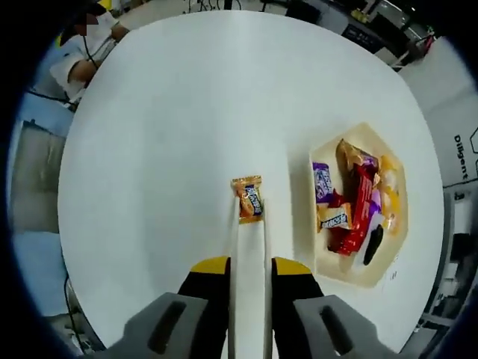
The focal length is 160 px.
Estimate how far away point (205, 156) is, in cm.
15.7
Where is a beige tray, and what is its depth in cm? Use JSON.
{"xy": [334, 265], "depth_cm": 15.0}
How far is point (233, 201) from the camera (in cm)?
15.4
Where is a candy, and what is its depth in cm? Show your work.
Location: (246, 187)
Edges: (245, 177), (252, 221)
Size in pixels = sqrt((252 - 245)**2 + (221 - 177)**2) = 45 px
Physical size ~ 4.3 cm
Depth = focal length * physical size / size in pixels = 160 * 4.3 / 45 = 15.3 cm
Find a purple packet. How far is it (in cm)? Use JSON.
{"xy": [323, 182], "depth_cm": 15.2}
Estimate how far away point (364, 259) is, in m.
0.140
